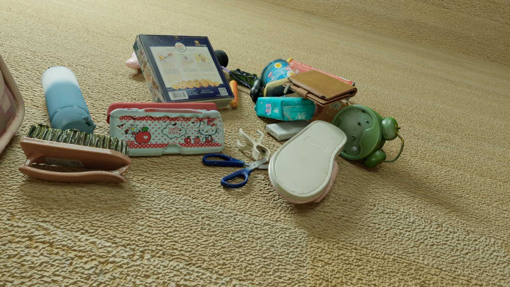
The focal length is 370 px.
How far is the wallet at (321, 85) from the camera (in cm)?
80.8
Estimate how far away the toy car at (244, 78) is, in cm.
103.3
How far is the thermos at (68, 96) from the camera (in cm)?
64.8
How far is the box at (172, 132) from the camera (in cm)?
67.6
